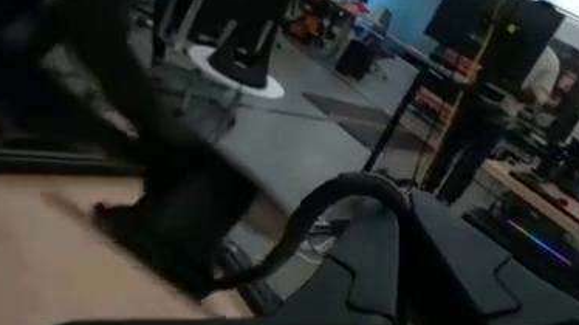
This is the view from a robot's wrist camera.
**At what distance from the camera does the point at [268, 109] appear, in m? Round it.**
4.0 meters

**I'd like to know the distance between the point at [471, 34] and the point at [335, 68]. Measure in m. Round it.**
2.9 meters

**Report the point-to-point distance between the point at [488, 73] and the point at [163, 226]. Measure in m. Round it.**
2.7 meters

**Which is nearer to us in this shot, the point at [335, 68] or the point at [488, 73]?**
the point at [488, 73]

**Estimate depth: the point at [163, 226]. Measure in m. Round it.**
0.2 meters

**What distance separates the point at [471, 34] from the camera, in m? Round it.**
2.7 meters

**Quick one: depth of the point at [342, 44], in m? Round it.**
5.4 meters

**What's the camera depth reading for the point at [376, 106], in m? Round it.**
5.3 meters

